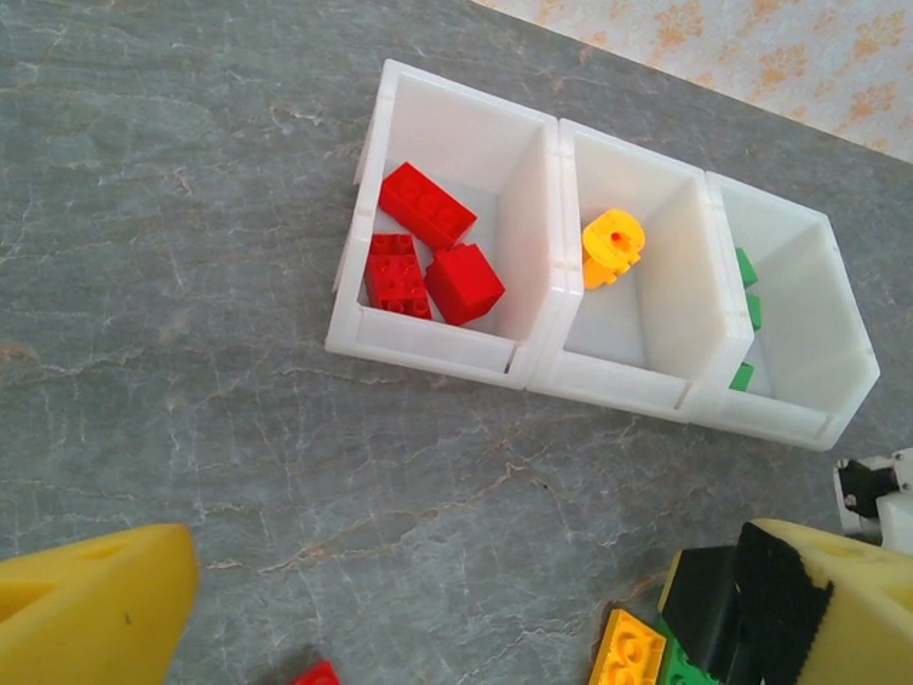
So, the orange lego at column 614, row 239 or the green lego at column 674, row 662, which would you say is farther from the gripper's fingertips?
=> The orange lego.
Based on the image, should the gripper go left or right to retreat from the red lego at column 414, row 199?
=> Right.
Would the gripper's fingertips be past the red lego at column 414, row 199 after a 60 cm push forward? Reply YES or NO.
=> YES.
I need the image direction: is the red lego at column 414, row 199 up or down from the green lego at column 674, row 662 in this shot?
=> Up.
